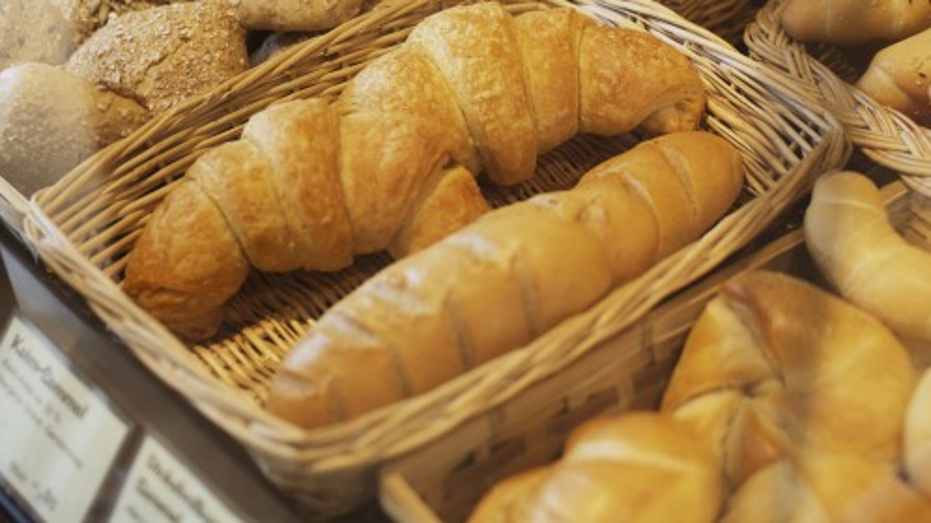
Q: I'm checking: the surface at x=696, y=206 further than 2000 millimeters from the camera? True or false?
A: false
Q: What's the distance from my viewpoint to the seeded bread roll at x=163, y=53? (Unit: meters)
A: 0.892 meters
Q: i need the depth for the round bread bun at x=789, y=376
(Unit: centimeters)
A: 69.2 centimeters
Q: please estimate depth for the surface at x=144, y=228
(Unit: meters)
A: 0.807 meters
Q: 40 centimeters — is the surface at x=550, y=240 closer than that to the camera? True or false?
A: false
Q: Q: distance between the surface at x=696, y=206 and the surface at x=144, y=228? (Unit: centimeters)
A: 25.6 centimeters
